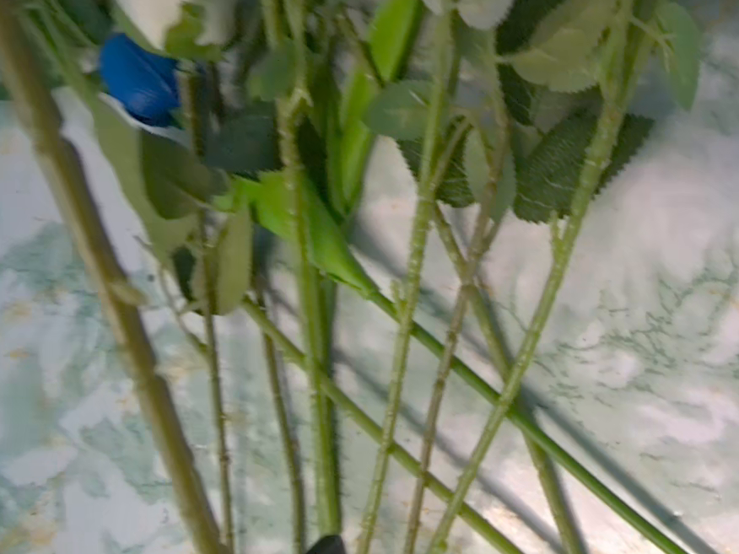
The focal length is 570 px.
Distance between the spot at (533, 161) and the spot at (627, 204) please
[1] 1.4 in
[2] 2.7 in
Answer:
1
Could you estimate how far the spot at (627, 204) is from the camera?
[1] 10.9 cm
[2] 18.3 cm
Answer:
2
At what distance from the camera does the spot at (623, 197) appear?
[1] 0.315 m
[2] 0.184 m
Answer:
2
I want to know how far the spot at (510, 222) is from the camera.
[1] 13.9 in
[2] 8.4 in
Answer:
2
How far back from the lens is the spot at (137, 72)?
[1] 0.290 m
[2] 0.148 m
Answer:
1
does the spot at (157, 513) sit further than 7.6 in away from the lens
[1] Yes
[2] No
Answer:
1
